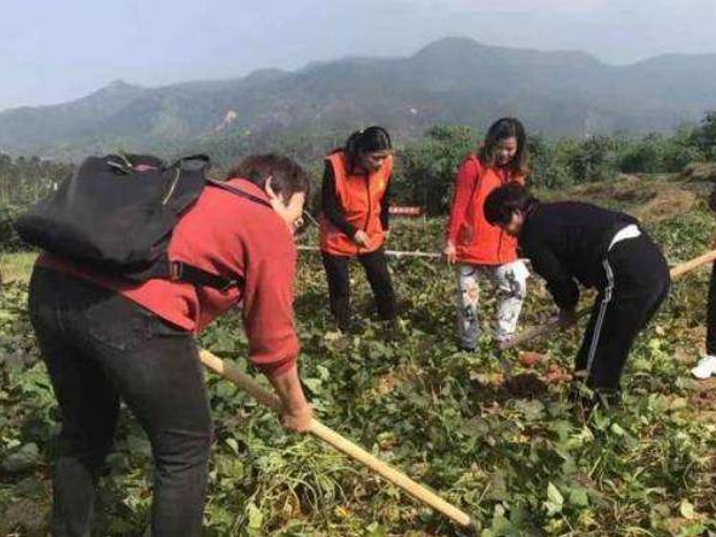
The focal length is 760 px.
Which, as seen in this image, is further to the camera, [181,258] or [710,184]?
[710,184]

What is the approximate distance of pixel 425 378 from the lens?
15.6 ft

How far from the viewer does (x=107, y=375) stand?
2.29 meters

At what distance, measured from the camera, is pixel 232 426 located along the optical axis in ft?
12.2

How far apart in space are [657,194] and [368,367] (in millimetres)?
21310

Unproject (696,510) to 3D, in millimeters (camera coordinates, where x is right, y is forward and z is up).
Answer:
(1524, 3392, -1092)

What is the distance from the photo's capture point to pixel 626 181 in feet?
95.5

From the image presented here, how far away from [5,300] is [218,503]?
166 inches

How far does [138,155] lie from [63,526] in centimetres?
134

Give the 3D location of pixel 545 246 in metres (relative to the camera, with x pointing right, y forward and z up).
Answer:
(0.97, 3.90, 0.11)

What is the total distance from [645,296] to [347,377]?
1818 millimetres

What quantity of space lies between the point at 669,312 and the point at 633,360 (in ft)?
6.75

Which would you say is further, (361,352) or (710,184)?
(710,184)

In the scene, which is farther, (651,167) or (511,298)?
(651,167)

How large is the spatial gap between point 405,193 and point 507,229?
53.9 metres

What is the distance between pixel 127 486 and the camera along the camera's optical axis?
3397mm

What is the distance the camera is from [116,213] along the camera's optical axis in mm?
2120

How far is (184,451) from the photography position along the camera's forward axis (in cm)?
237

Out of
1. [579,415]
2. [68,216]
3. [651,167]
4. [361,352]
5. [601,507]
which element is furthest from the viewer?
[651,167]

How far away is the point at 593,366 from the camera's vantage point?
407 centimetres

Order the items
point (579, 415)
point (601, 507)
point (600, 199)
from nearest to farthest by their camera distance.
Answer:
point (601, 507), point (579, 415), point (600, 199)

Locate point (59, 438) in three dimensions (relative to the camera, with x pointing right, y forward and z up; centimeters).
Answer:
(-105, 267, -60)

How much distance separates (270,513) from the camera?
3274mm
